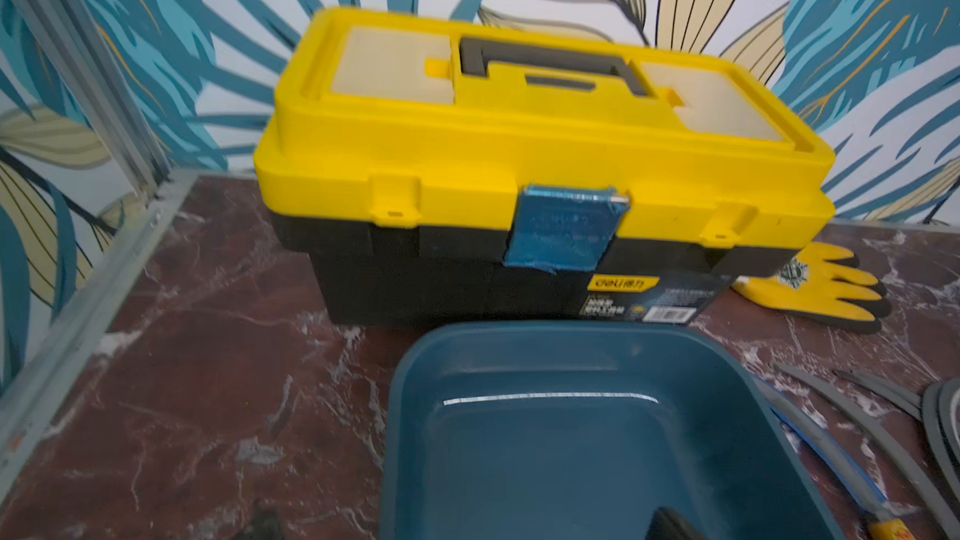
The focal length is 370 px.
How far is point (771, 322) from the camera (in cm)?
39.2
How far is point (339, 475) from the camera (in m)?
0.257
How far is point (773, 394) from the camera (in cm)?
33.3
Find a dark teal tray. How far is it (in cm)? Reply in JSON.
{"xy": [556, 429], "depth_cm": 28.9}
